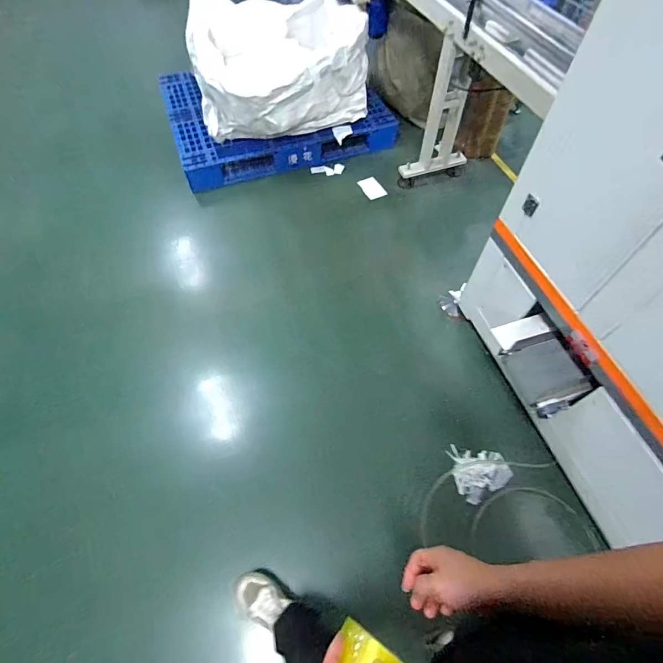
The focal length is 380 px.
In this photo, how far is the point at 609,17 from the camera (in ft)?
2.591

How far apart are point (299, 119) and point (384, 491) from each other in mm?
1893

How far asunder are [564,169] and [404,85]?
1754mm

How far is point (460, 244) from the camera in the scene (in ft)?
7.395

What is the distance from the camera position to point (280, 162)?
7.299ft

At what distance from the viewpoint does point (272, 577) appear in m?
1.145

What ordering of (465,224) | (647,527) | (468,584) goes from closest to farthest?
(468,584)
(647,527)
(465,224)

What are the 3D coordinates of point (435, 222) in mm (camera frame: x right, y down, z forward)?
(621, -650, 2292)

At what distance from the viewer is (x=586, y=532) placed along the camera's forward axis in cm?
123.0

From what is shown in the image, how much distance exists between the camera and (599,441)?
1116mm

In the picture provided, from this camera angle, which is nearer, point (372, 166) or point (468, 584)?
point (468, 584)

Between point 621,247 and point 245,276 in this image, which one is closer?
point 621,247

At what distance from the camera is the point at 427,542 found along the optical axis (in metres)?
1.330

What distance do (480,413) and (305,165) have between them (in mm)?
1674

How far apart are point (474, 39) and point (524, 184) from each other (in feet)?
2.500

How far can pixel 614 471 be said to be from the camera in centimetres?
108.8

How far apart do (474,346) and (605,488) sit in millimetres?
647

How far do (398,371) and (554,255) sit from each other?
0.768 m

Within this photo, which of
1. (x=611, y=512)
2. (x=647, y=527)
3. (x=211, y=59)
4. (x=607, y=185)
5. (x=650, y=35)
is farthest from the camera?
(x=211, y=59)

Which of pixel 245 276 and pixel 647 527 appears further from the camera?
pixel 245 276

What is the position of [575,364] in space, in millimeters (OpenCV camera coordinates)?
(758, 102, 1189)

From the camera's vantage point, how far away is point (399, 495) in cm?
143.4

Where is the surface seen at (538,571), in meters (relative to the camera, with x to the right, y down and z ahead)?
(0.228, 0.264, 0.422)
